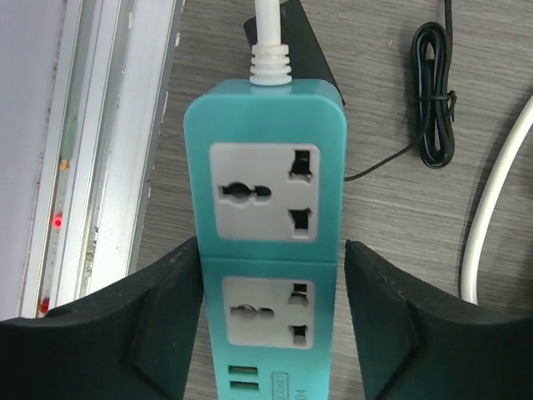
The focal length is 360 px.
to line up with the black adapter plug, should the gripper go left or right?
right
To end up at the teal power strip, does the black adapter plug have to move farther from the camera or closer to it?
closer
